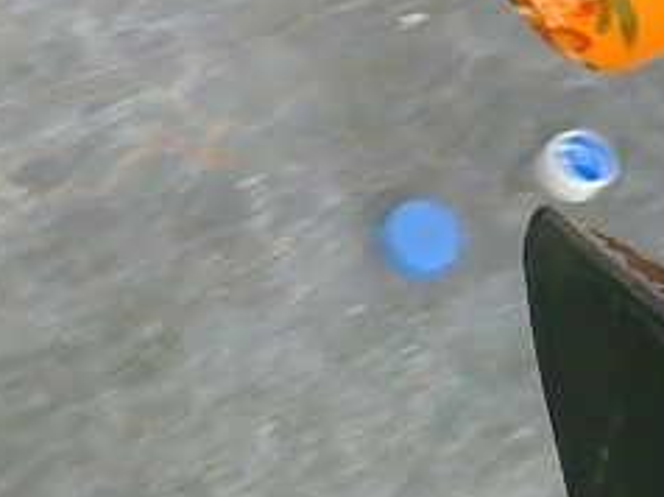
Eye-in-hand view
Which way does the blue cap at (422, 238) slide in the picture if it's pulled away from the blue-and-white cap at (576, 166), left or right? Left
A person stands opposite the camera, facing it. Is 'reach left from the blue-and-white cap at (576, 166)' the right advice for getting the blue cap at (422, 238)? No
